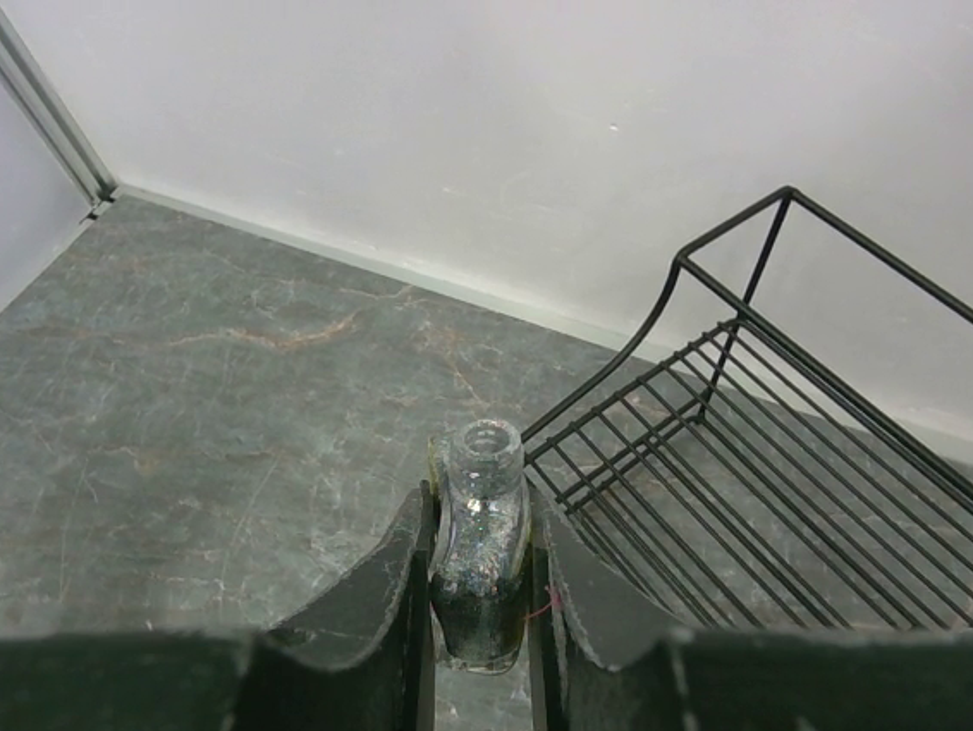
the small bottle seen at 482,559 how wide That'd be about 0.6 in.
What's the physical length of the small bottle seen at 482,559? I'd say 1.7 in.
